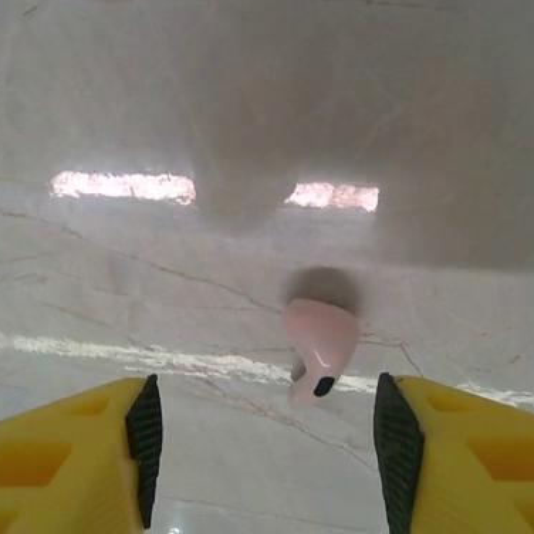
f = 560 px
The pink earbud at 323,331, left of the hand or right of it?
right

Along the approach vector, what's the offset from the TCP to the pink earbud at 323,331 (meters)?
0.021

